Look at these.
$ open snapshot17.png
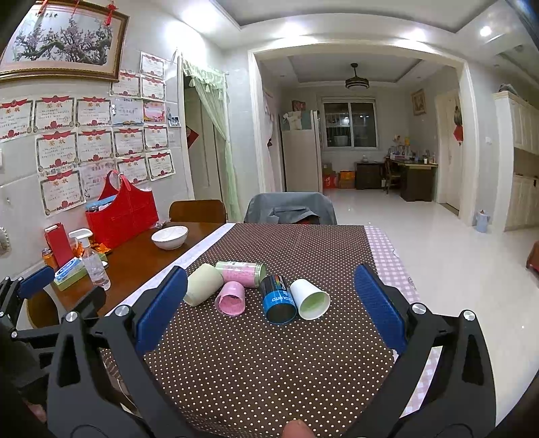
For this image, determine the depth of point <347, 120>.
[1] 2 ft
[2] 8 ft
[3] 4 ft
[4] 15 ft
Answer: [4] 15 ft
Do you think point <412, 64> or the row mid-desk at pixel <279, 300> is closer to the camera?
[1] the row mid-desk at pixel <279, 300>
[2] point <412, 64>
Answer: [1] the row mid-desk at pixel <279, 300>
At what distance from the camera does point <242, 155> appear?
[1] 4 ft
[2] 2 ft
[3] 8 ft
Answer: [3] 8 ft
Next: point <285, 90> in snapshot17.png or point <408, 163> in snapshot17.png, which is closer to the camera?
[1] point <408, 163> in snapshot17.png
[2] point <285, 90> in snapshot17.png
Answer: [1] point <408, 163> in snapshot17.png
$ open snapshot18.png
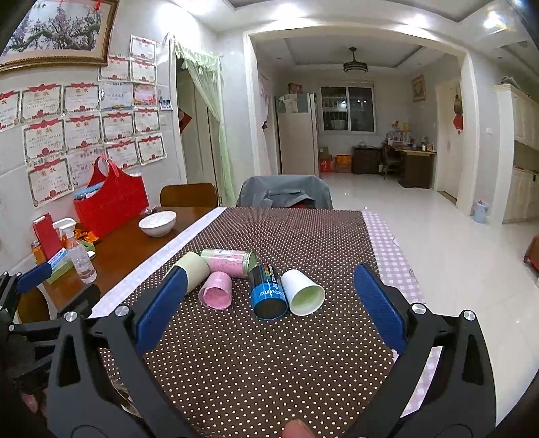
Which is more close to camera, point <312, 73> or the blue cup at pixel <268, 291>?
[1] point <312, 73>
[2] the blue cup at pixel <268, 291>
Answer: [2] the blue cup at pixel <268, 291>
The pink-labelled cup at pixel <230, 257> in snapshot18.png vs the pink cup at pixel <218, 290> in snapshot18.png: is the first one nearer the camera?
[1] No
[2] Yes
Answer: [1] No
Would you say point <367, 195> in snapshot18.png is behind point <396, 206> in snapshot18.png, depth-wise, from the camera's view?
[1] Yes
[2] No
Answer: [1] Yes
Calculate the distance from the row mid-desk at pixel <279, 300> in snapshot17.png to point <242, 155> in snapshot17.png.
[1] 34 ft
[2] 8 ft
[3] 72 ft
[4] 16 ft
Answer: [2] 8 ft
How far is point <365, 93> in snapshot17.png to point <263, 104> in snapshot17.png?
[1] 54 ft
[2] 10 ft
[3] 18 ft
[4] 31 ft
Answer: [2] 10 ft
